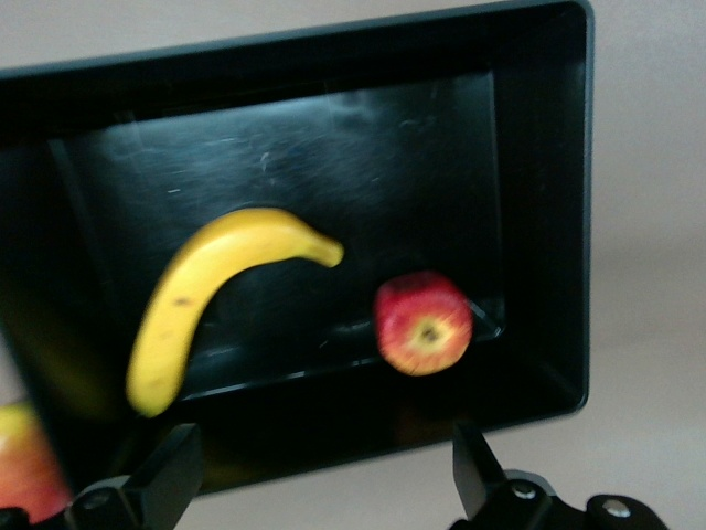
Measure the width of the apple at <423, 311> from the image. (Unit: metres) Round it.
0.07 metres

